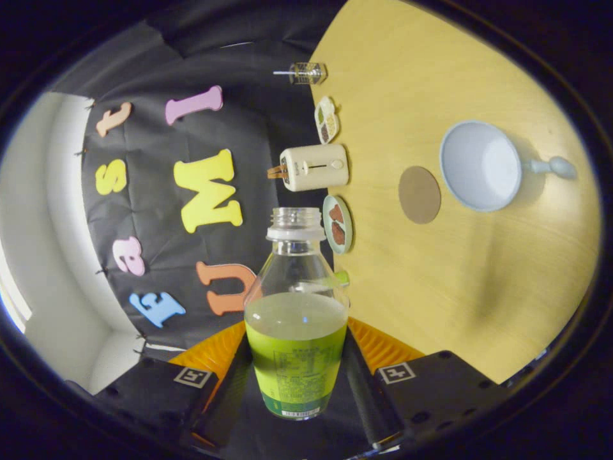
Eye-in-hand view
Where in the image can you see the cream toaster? <315, 167>
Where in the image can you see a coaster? <420, 193>
